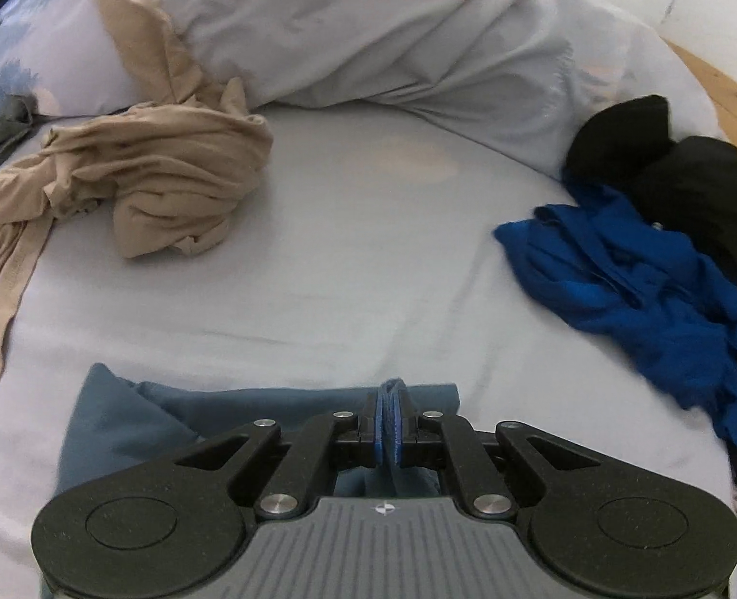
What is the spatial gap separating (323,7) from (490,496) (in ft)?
1.47

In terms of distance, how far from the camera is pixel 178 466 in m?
0.07

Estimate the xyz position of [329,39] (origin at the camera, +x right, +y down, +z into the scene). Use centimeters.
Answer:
(-4.7, -28.8, 32.4)

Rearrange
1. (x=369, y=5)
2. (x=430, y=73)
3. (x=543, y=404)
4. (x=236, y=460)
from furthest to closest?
(x=430, y=73) → (x=369, y=5) → (x=543, y=404) → (x=236, y=460)

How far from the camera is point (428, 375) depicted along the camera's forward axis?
8.27 inches

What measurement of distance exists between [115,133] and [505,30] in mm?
433

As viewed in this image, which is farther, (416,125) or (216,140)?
(416,125)

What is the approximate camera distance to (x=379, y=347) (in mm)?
215

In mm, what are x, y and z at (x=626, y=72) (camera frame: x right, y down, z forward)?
(364, -336, 342)

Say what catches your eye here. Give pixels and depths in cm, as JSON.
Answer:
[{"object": "royal blue garment", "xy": [631, 292], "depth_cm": 27.7}, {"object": "rumpled white duvet", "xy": [399, 46], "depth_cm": 34.5}, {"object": "bed", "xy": [327, 282], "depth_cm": 23.6}, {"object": "black garment", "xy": [684, 186], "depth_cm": 30.9}, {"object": "crumpled beige garment", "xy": [168, 176], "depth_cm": 19.5}]

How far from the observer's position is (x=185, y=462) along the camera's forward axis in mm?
70

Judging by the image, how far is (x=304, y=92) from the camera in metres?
0.36

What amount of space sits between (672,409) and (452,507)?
321mm

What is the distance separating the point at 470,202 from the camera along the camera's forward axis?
1.092 ft

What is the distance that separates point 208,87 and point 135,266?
22.3 centimetres

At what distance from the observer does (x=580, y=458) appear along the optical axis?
0.07 meters

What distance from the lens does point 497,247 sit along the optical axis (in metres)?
0.30

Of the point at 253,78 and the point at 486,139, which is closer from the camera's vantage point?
the point at 253,78
